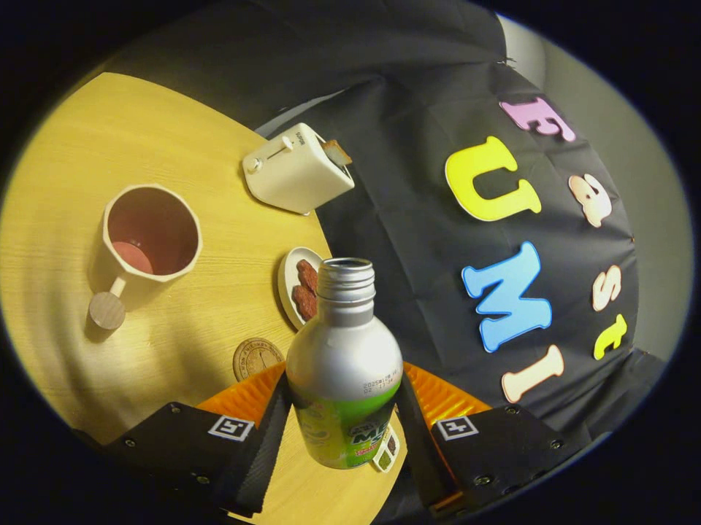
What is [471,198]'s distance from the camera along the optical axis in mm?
660

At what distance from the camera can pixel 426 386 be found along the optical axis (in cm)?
10.4

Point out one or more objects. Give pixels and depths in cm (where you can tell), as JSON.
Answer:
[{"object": "round brown coaster", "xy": [256, 358], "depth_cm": 26.0}, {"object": "round wooden handle", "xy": [107, 310]}, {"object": "yellow wooden table", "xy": [94, 146]}]

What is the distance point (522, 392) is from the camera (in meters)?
0.577

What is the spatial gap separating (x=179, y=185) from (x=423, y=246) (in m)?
0.639

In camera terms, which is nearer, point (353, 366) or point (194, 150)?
point (353, 366)

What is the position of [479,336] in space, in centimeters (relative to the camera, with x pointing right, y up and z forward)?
(41.0, -26.5, 64.7)

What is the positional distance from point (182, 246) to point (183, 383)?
15.2 centimetres

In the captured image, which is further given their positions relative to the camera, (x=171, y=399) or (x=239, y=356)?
(x=239, y=356)

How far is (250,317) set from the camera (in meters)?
0.293

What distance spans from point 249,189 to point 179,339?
34.1cm

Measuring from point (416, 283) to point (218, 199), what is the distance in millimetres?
583

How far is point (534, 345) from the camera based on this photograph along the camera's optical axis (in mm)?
591

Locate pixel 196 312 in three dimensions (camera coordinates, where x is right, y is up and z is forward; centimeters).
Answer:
(-17.2, -6.3, 22.3)

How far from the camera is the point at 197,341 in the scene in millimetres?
205

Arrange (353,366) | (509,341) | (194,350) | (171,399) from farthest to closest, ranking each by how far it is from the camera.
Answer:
(509,341) → (194,350) → (171,399) → (353,366)

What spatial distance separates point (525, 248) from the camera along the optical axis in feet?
2.014

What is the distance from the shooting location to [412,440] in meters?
0.075
